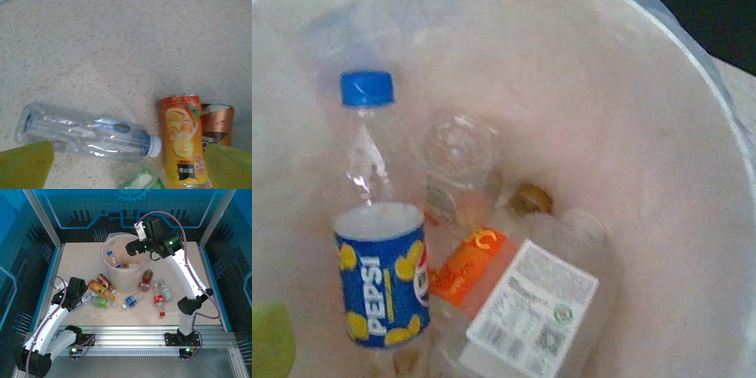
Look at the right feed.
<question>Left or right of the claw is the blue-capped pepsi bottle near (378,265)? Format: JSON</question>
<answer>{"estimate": "left"}</answer>
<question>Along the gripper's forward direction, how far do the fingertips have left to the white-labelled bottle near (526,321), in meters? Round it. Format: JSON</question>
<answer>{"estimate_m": 0.16}</answer>
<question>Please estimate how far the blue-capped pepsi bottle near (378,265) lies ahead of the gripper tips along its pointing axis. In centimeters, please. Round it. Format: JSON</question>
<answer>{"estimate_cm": 16}</answer>
